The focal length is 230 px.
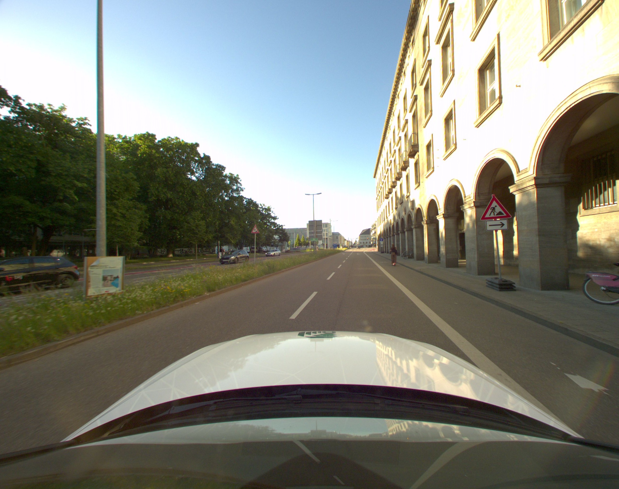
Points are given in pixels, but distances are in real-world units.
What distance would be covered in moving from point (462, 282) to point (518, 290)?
1.88 meters

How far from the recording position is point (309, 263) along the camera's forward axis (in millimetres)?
20270

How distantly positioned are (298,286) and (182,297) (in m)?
3.95

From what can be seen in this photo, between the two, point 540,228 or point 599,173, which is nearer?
point 540,228

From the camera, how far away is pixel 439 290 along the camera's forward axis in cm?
784

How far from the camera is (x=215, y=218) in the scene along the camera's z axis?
3999 cm

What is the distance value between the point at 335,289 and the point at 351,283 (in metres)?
1.61

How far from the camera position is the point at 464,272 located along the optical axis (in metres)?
11.4

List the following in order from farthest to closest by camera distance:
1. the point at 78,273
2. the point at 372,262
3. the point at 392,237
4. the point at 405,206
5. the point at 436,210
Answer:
1. the point at 392,237
2. the point at 405,206
3. the point at 372,262
4. the point at 436,210
5. the point at 78,273

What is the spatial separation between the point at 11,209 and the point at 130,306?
20874 mm

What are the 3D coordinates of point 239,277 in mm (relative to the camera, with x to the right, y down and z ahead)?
(-3041, 1393, 9523)

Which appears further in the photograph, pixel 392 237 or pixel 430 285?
pixel 392 237

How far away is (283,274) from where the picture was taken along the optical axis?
12353 millimetres

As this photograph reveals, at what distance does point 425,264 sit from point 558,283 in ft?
31.3

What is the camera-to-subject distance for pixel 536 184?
6.90 m

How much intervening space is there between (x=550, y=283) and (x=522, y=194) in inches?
110

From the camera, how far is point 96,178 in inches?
211

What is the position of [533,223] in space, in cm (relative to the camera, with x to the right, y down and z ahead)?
(668, -60, 704)

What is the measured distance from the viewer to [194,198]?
3639cm

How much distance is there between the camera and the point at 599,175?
8349 millimetres

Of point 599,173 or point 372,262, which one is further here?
point 372,262

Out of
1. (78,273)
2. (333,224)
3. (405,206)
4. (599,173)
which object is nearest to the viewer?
(599,173)

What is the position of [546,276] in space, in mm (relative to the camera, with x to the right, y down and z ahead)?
(6894, 977, 6852)
